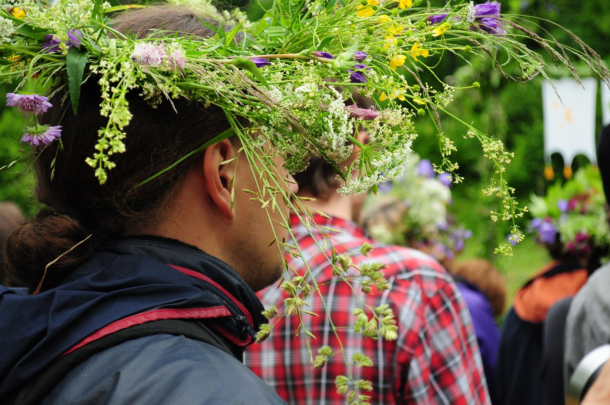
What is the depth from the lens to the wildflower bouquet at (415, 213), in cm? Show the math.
Opposite edges: (383, 182), (453, 257)
Real size across the line of sight ≈ 19.1 cm
Size in pixels = sqrt((453 - 383)^2 + (257 - 182)^2) = 103 px
Focal length ≈ 2060 px
Depth = focal length * real size / size in pixels = 2060 * 19.1 / 103 = 382.0 cm
